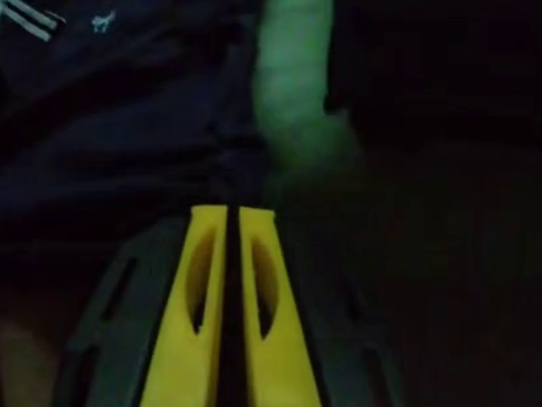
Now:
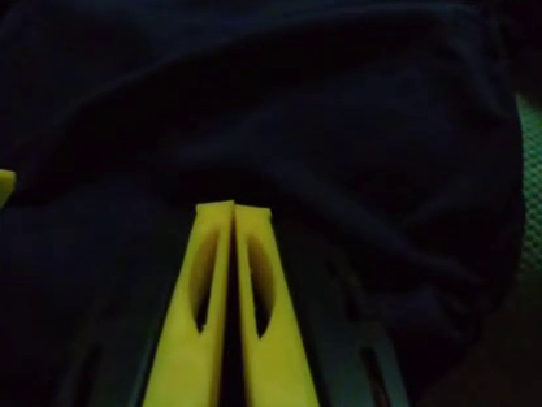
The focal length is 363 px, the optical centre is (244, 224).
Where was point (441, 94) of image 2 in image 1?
[211, 79]
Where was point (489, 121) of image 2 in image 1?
[241, 86]
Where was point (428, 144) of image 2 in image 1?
[197, 114]
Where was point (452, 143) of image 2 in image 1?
[214, 108]
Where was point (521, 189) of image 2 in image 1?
[274, 125]
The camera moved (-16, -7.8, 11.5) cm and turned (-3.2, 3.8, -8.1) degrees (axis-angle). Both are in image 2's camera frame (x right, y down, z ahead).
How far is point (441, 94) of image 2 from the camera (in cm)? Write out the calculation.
Same point in image 1: (211, 79)
Lens distortion: too large to triangulate
Estimated depth ≈ 20.7 cm
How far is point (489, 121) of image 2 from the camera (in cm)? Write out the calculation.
Same point in image 1: (241, 86)
Lens distortion: too large to triangulate
Estimated depth ≈ 19.6 cm
